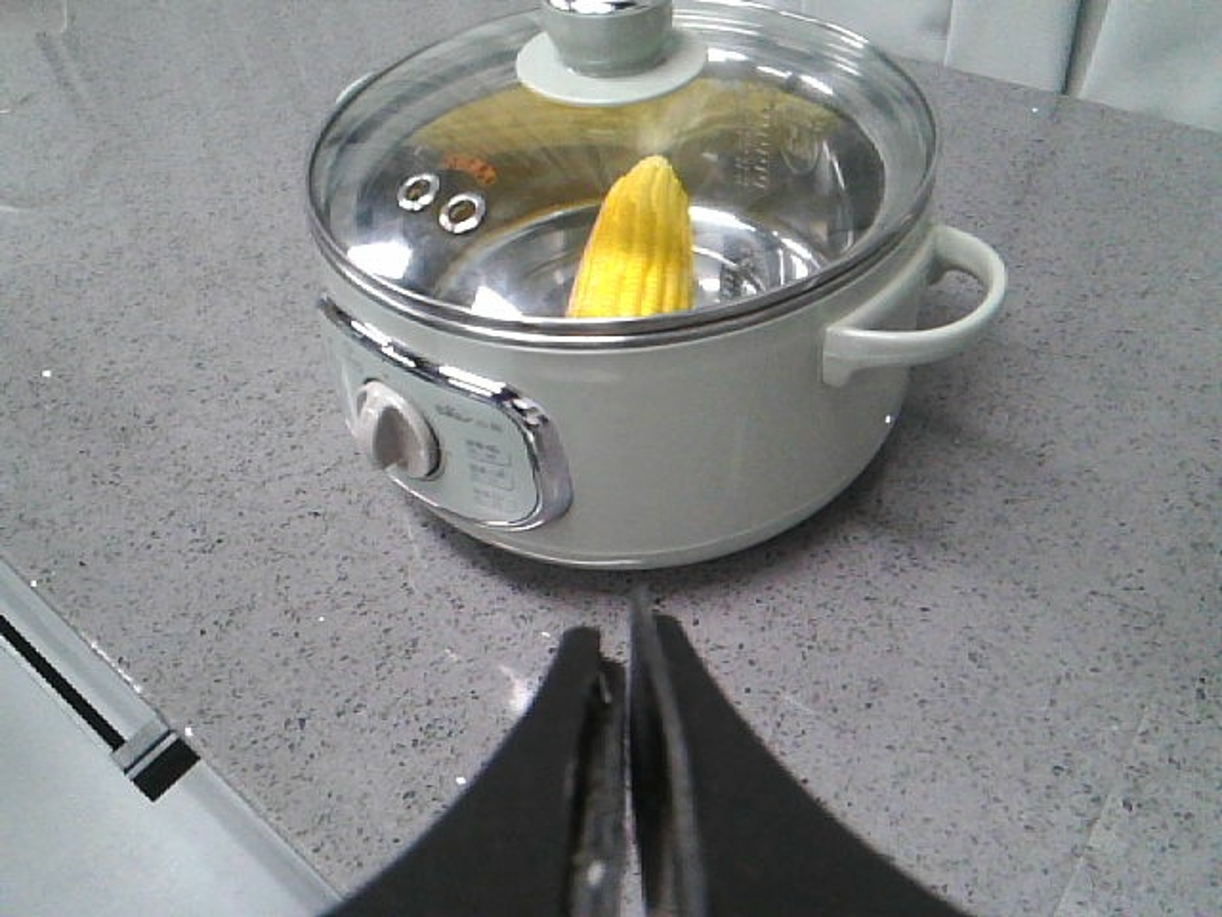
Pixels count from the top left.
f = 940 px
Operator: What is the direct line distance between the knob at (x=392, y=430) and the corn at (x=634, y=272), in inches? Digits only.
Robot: 4.6
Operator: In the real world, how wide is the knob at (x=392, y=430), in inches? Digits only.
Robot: 1.5
